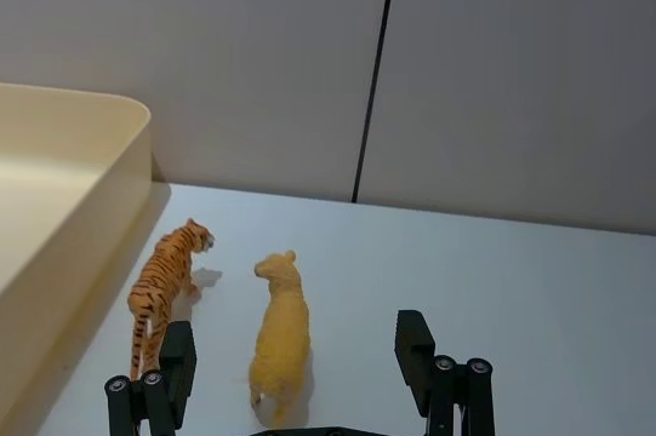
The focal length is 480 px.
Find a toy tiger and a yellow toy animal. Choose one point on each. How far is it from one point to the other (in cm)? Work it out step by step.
Toy tiger: at (166, 284), depth ≈ 27.2 cm
Yellow toy animal: at (280, 344), depth ≈ 23.5 cm
Offset across the image ≈ 7.0 cm
Depth offset = 27.2 − 23.5 = 3.7 cm
Total distance = √(offset across the image² + depth offset²) = √(7.0² + 3.7²) = 7.9 cm
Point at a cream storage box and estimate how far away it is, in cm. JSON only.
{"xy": [79, 107], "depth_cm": 41.4}
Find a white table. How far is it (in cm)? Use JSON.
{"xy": [529, 302], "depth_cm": 35.2}
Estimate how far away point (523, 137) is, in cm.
38.7
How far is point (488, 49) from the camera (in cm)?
35.0
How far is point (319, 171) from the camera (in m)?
0.43
